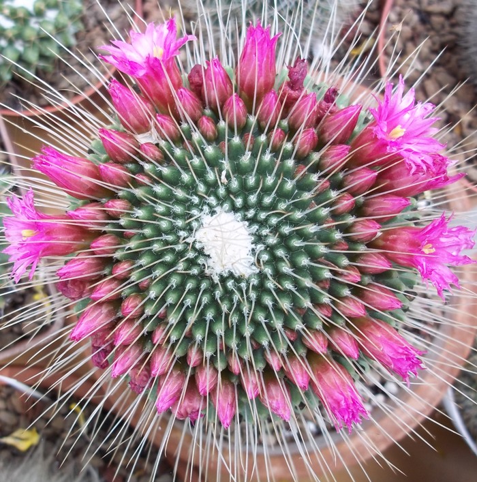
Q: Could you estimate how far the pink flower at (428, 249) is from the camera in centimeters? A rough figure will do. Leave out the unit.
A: 14
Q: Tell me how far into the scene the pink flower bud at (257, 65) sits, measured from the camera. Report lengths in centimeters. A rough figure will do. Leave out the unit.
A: 14
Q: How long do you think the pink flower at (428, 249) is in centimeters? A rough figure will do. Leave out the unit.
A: 2
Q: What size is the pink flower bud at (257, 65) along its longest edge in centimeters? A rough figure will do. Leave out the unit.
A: 2
